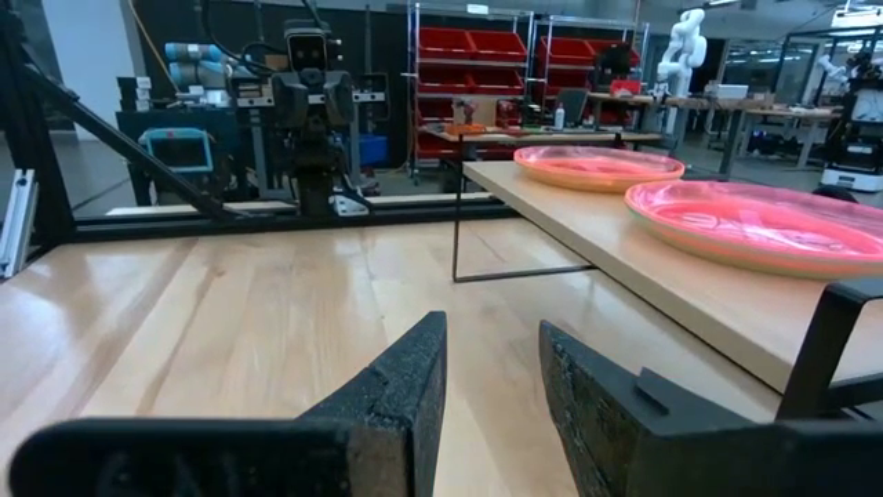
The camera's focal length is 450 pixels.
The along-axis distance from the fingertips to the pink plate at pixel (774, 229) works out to 17 centimeters.
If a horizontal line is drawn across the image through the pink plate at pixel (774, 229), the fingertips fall below it.
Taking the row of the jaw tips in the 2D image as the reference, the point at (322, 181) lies above it.
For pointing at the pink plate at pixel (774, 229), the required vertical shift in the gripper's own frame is down.
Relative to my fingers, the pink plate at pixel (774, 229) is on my right.
